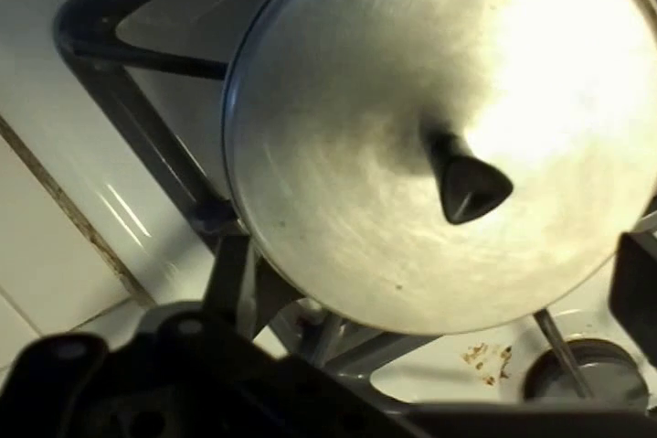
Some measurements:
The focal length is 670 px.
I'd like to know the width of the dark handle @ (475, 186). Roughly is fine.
Close to 18 mm.

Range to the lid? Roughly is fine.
The lid sits about 222 mm away.

